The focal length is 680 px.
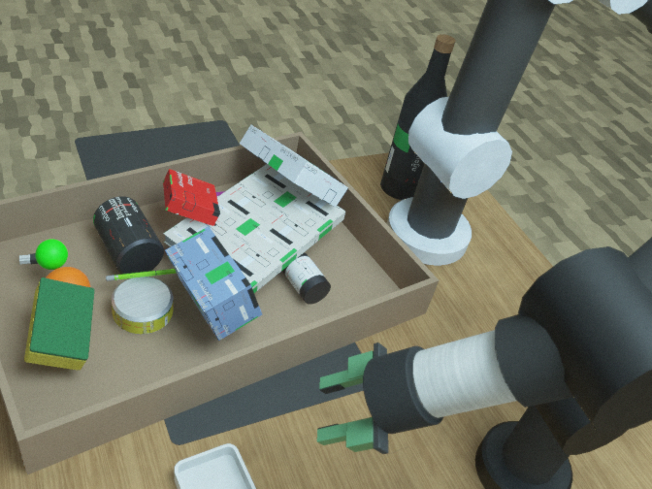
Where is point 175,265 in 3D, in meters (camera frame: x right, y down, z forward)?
(-0.201, 0.028, 0.898)

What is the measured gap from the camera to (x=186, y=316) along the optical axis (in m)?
0.976

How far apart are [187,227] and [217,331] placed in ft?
0.676

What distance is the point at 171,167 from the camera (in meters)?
1.109

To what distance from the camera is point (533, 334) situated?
0.485 metres

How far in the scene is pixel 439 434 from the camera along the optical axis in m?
0.911

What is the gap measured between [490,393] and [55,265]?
648 mm

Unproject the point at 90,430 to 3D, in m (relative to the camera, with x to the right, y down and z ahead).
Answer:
(-0.275, 0.217, 0.783)

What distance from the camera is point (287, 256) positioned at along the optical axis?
1009 millimetres

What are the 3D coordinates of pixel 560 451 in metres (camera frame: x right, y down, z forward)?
(0.265, 0.235, 0.788)

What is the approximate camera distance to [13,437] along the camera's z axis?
80.3 cm

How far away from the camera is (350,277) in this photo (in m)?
1.089

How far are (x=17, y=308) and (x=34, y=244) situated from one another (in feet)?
0.417

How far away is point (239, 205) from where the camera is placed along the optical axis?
1068 millimetres

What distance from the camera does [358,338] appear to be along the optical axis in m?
0.997

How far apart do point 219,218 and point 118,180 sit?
178mm

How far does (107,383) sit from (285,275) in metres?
0.311

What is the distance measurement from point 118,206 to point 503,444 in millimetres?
634
